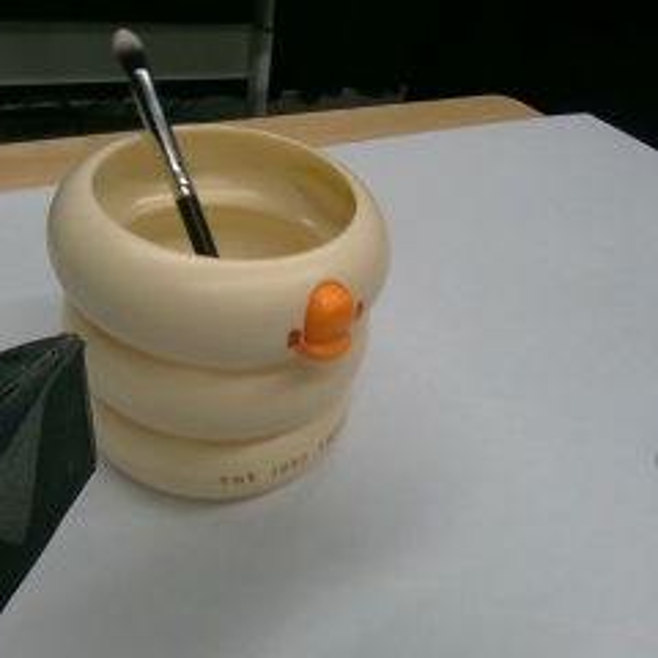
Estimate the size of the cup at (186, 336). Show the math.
Real span ≈ 12.6 cm
Edges: (126, 473), (275, 137)
Span in the image = √((275 − 126)² + (473 − 137)²) = 368 px
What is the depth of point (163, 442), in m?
0.186
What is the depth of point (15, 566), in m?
0.071
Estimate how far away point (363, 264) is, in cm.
16.7
